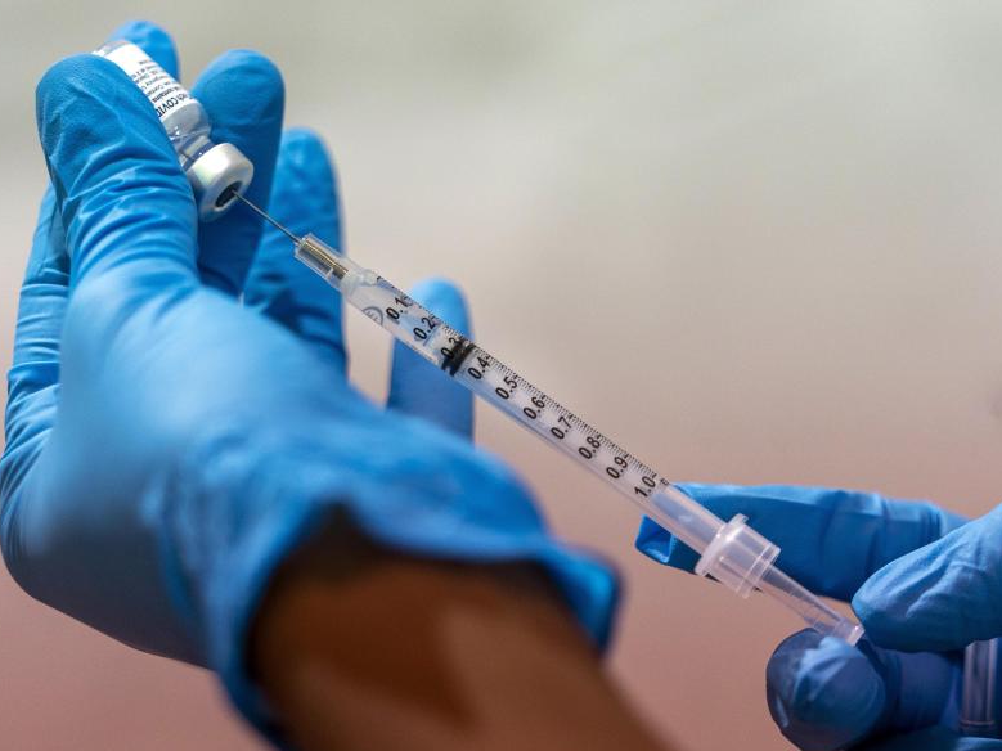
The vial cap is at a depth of 9 in.
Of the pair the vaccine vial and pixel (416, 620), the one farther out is the vaccine vial.
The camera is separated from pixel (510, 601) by 6 in.
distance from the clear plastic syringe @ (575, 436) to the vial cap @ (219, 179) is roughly 3 in
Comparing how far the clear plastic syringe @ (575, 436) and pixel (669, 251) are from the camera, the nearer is the clear plastic syringe @ (575, 436).
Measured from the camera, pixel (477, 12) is 13 in away.
